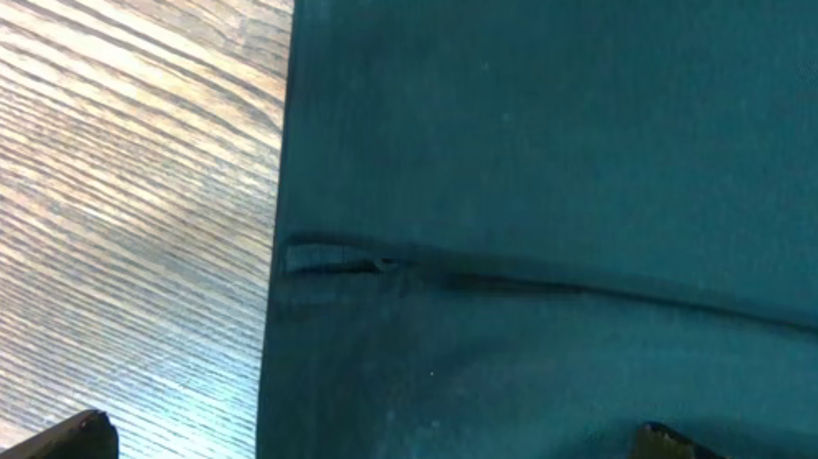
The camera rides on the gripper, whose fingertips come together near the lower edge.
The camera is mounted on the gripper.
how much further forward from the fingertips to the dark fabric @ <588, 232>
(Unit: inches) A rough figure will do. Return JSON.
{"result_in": 4}
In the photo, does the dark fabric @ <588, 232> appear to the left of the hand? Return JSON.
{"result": false}
